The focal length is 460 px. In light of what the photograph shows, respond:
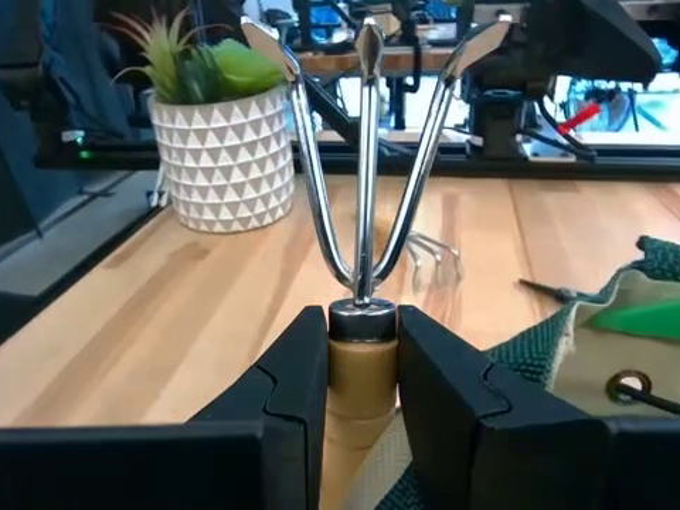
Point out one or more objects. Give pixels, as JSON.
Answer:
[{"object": "fork", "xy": [366, 157]}]

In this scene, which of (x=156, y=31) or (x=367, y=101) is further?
(x=156, y=31)

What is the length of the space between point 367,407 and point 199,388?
0.670 ft

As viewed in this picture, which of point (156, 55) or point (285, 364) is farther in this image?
point (156, 55)

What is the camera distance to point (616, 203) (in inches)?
18.22

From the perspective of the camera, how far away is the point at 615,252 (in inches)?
15.06

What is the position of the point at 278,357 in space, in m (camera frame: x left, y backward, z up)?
(0.010, -0.077, -0.017)

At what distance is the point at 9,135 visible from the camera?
7.065 feet

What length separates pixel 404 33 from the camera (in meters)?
1.49

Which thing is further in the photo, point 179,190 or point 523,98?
point 523,98

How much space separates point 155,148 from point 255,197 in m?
0.29

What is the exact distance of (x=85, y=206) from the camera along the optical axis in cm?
264.3

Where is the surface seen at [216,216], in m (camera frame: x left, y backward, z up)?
(0.119, -0.437, 0.037)

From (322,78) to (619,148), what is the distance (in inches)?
44.62

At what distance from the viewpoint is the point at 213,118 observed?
391 millimetres

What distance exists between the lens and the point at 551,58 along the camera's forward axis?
0.851ft

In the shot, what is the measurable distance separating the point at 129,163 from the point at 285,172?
30.3cm

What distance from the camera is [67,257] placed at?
2123 mm
